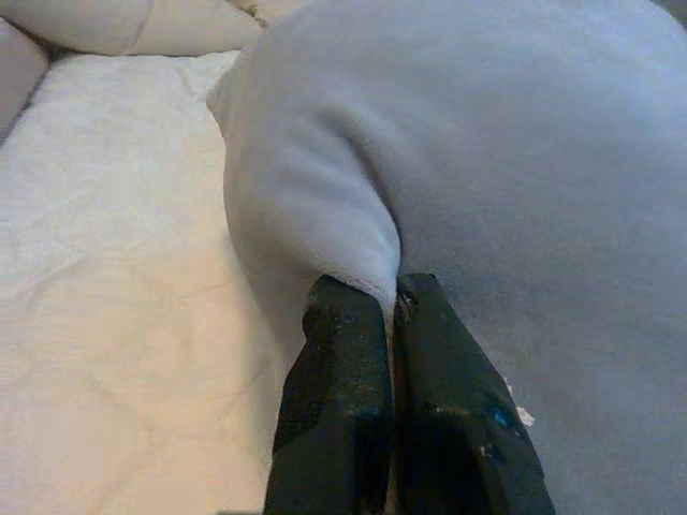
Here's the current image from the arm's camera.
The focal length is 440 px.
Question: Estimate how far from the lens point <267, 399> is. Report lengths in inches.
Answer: 12.5 in.

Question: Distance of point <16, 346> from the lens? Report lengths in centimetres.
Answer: 34.1 cm.

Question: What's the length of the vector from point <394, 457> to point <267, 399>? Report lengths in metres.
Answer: 0.266 m.

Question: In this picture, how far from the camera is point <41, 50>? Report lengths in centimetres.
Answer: 88.2 cm.

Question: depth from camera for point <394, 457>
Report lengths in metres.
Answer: 0.068 m.

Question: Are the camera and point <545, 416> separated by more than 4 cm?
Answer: Yes.

